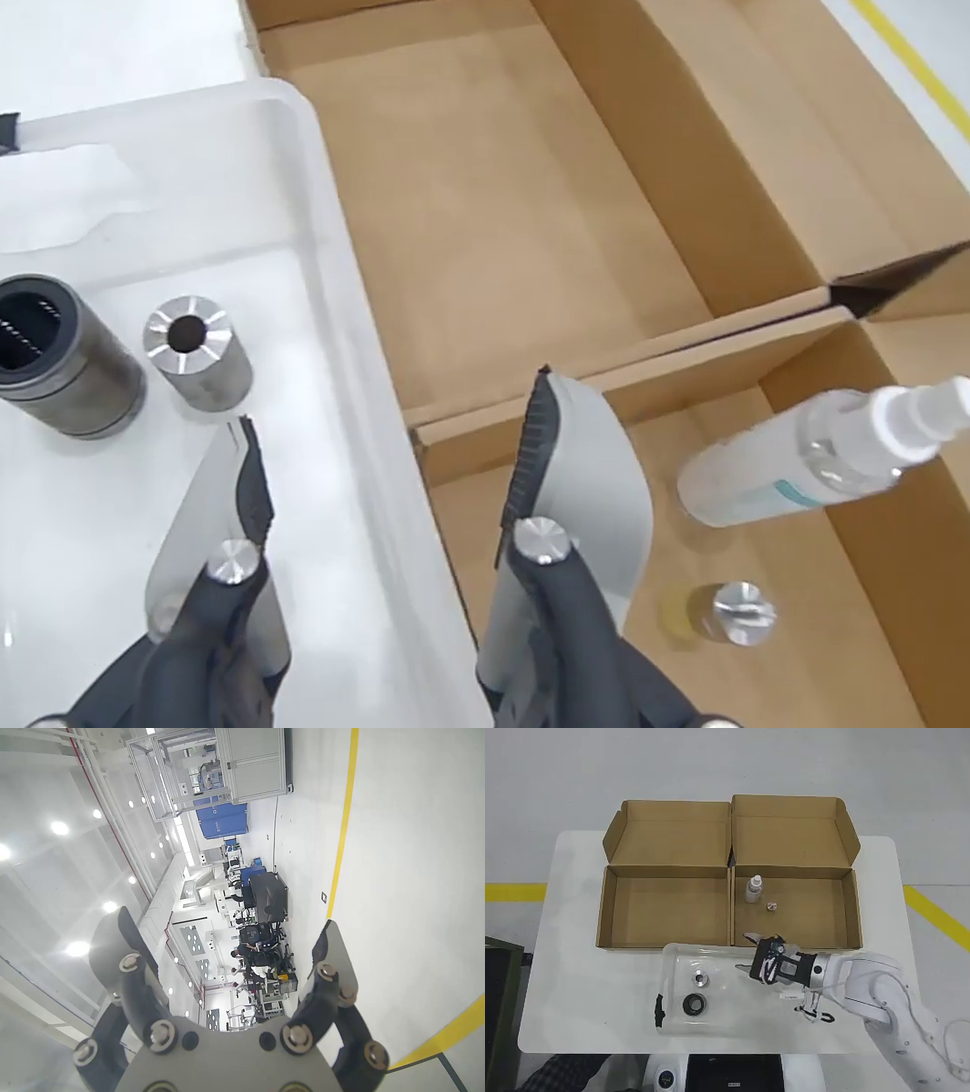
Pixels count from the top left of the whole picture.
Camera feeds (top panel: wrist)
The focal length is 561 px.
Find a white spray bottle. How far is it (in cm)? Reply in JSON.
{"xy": [823, 461], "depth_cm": 18.9}
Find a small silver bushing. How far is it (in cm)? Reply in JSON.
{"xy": [194, 347], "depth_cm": 25.4}
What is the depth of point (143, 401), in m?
0.283
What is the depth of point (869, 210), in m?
0.365
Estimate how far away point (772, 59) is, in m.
0.414
